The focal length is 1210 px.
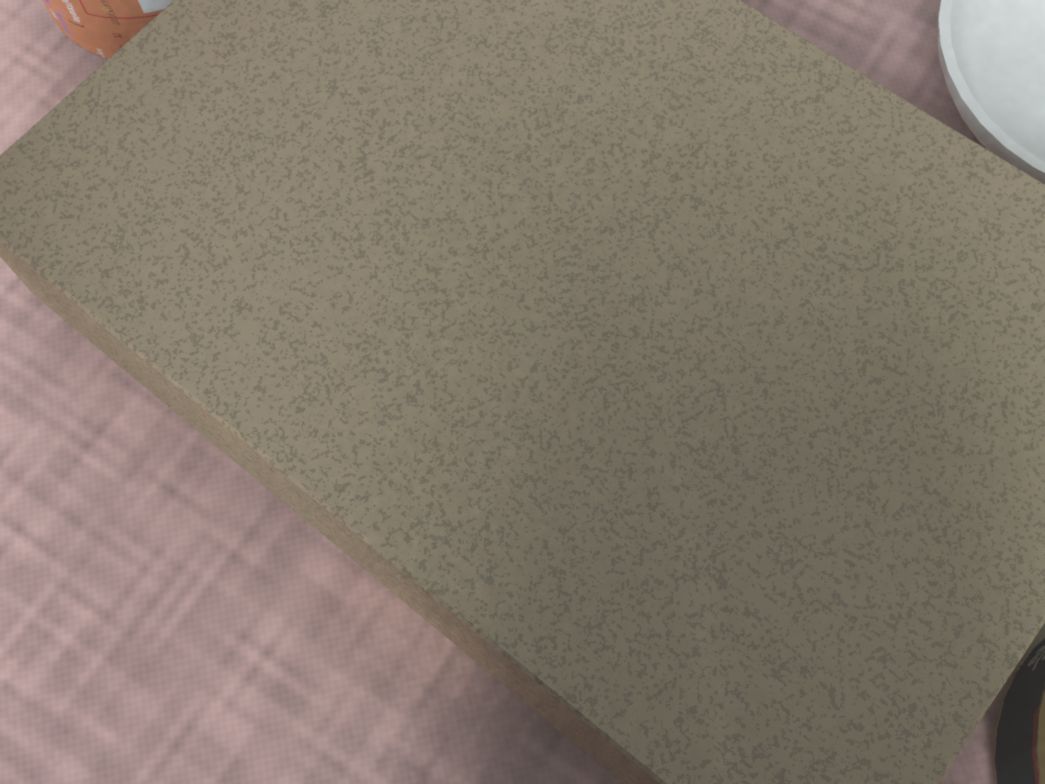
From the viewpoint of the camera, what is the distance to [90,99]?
0.973 ft

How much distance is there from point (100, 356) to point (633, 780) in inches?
7.09

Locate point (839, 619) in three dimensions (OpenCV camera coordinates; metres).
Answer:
(0.064, 0.046, 0.245)

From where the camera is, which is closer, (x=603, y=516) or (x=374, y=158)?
(x=603, y=516)

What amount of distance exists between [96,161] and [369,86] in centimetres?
6.8

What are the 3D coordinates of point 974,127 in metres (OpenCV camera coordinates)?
(0.120, -0.071, 0.322)

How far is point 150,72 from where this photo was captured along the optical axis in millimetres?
299

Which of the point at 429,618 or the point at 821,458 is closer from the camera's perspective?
the point at 821,458

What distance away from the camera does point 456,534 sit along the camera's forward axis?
9.97 inches

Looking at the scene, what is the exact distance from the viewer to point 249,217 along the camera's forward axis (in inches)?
11.14

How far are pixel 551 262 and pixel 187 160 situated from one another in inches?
3.60

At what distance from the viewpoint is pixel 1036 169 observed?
311 mm

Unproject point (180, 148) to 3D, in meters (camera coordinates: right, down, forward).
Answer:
(-0.082, -0.059, 0.291)

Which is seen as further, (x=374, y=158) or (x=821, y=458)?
(x=374, y=158)

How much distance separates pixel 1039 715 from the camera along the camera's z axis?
257mm

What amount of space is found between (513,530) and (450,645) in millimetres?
57

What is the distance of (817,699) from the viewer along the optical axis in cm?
23.9

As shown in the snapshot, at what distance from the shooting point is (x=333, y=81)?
29.7 centimetres

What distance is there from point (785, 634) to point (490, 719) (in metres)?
0.082

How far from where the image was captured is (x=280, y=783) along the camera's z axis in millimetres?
286

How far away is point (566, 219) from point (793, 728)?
12.3 cm
